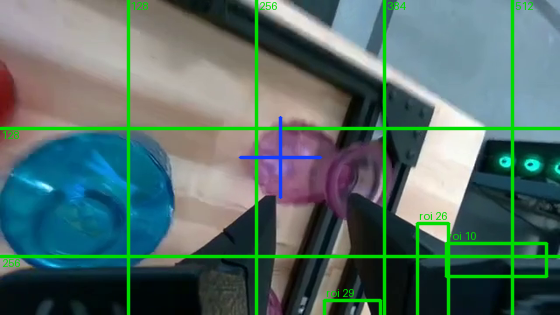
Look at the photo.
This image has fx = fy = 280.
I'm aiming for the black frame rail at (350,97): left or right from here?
right
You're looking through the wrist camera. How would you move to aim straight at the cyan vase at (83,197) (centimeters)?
left by 8.7 centimetres and up by 0.5 centimetres
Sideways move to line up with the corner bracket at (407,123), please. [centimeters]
right by 9.8 centimetres
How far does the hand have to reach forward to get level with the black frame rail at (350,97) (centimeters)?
16.2 centimetres
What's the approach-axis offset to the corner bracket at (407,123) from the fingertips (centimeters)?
15.2 centimetres
